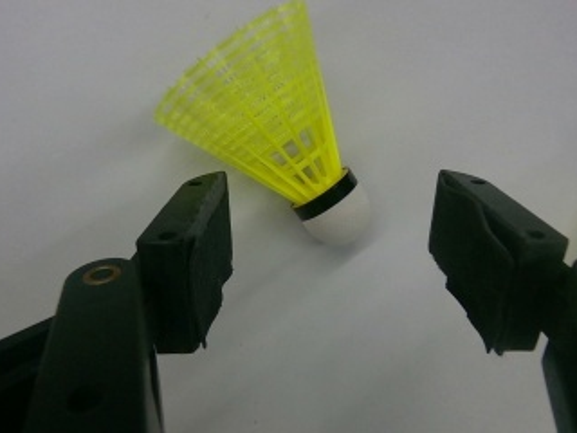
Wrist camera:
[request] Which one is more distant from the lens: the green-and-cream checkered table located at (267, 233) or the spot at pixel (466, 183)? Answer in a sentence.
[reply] I don't see any green-and-cream checkered table in this image.
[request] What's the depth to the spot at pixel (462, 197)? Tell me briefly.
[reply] Estimated at 9.1 cm.
